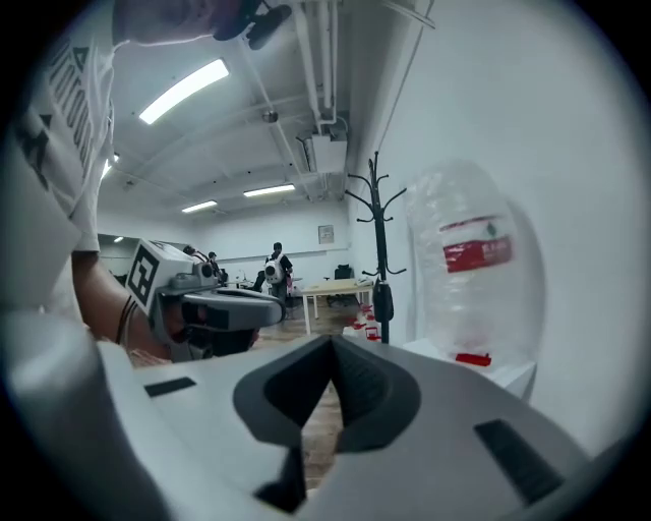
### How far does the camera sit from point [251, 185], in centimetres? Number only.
356.0

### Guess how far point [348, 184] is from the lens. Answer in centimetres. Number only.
358.6

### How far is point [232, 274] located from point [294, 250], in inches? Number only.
91.1

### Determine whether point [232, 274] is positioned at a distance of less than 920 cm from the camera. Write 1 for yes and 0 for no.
1

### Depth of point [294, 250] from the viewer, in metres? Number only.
4.720

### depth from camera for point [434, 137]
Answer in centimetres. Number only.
50.6

